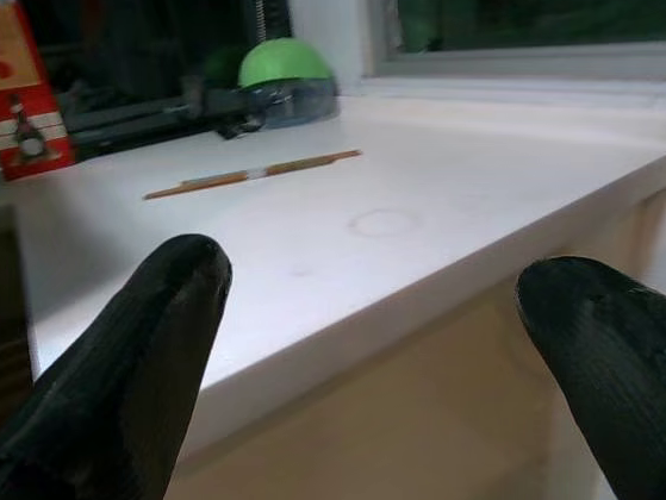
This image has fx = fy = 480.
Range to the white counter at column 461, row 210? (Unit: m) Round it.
It's 0.37 meters away.
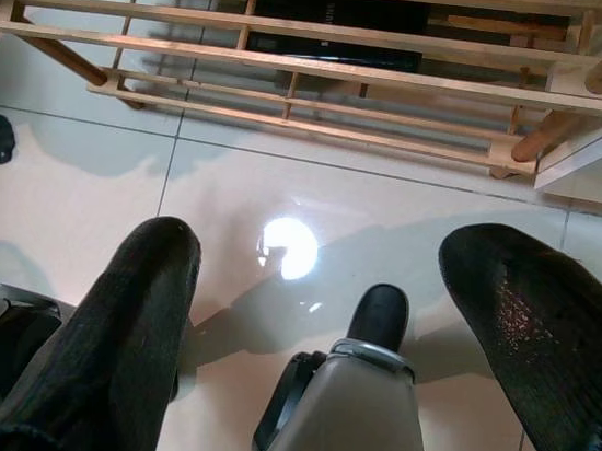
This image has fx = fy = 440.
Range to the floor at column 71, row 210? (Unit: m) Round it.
It's 0.79 meters away.
